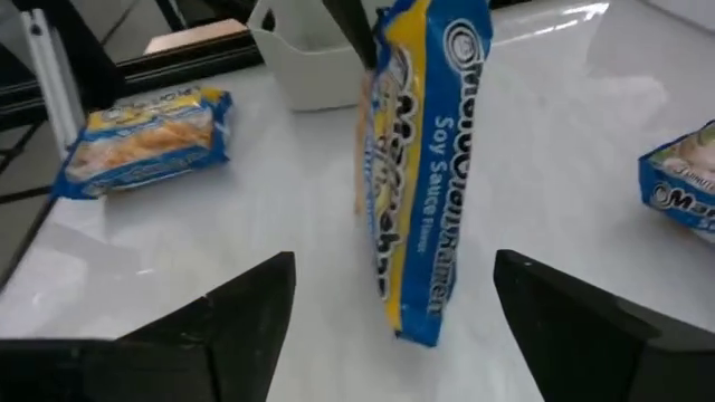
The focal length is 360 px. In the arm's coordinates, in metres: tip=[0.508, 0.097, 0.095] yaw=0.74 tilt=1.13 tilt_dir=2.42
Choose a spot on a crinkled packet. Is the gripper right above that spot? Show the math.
Crinkled packet: at (154, 139)
Spot straight below the gripper: (407, 313)
Offset right in the picture ≈ -0.185 m
Offset up in the picture ≈ 0.169 m
Picture right, in the arm's axes = (cos(yaw), sin(yaw)) = (cos(0.74), sin(0.74)) = (0.738, 0.674)
Picture up, in the arm's axes = (-sin(yaw), cos(yaw)) = (-0.674, 0.738)
Move = offset right × picture right + offset up × picture up = -0.185 × (0.738, 0.674) + 0.169 × (-0.674, 0.738) = (-0.250, 0.000) m
Target = tip + move = (0.508, 0.097) + (-0.250, 0.000) = (0.258, 0.097) m
Length of the move = √((-0.250)² + 0.000²) = 0.250 m
Lined up (within 0.02 m)? 0.250 ≥ 0.02, so no
